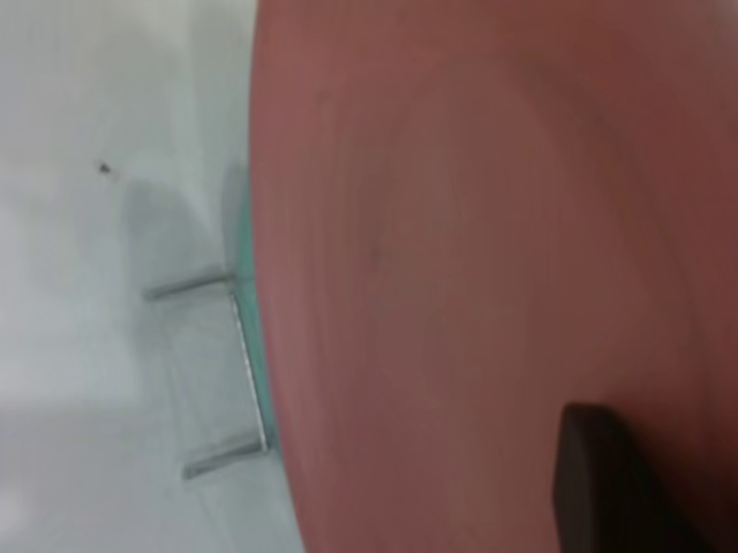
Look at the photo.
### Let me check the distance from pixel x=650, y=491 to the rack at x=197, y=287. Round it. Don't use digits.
eleven inches

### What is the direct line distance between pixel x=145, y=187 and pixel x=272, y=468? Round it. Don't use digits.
six inches

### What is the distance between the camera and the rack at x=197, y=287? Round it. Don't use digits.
fourteen inches

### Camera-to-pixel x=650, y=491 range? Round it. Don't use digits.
four inches

